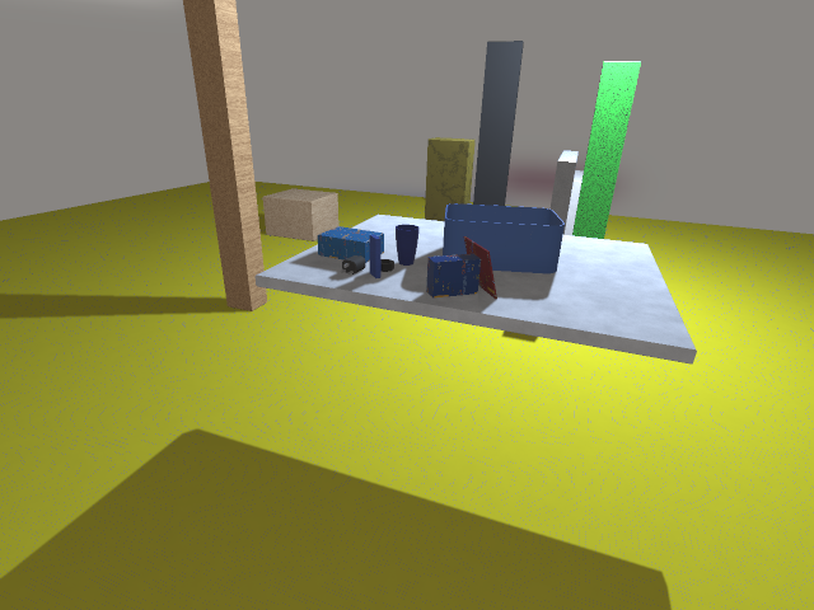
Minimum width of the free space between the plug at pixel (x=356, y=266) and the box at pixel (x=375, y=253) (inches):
0.9
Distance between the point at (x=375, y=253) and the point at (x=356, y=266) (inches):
2.6
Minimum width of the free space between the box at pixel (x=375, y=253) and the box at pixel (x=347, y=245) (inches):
3.0
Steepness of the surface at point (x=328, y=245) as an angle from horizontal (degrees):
90
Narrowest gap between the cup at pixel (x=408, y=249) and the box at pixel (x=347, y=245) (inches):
2.5
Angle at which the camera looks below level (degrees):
24
